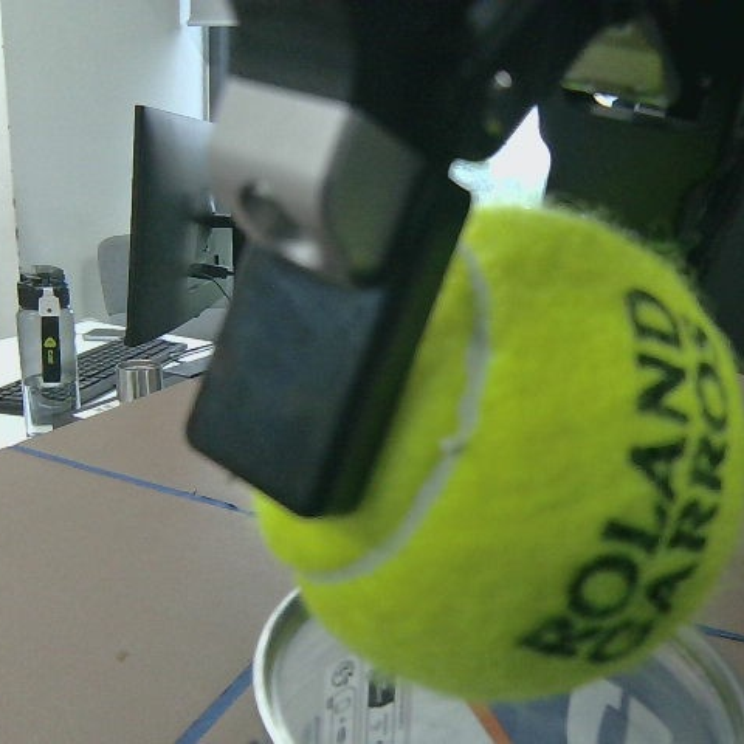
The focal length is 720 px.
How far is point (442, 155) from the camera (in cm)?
7.2
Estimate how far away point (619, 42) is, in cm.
12.8
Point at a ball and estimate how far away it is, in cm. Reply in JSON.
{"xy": [549, 518], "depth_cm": 8.1}
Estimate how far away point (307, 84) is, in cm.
6.5
